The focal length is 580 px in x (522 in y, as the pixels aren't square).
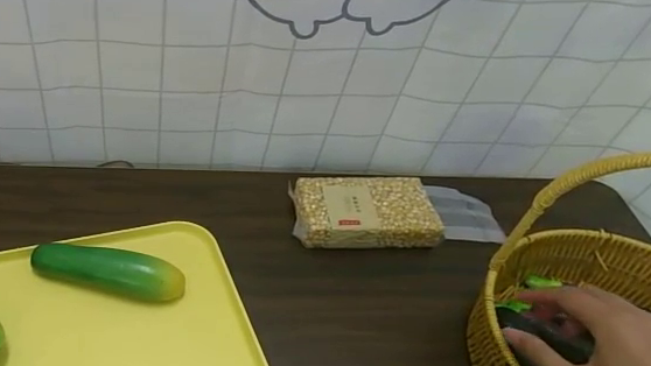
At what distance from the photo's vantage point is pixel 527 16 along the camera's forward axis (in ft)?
2.11

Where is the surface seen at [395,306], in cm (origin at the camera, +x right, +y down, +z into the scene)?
(7.1, 14.6, 66.8)

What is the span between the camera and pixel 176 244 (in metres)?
0.62

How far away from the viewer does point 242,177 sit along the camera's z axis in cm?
77.0

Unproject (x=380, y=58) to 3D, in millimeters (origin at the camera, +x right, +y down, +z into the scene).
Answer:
(57, -151, 662)

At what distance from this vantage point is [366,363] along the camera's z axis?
0.59 m

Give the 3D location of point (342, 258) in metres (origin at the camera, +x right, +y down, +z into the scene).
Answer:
(0.017, 0.096, 0.704)

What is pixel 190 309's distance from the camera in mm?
580

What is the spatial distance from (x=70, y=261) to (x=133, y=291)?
0.253ft

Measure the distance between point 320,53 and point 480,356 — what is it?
367 mm

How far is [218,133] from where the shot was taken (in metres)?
0.72

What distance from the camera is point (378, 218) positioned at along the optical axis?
69.2 centimetres

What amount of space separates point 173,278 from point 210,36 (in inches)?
11.09

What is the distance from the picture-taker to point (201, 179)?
0.75 metres

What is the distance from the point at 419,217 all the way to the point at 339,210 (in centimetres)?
9.1

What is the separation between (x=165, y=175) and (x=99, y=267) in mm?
207

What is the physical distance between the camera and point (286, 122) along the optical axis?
2.361 feet
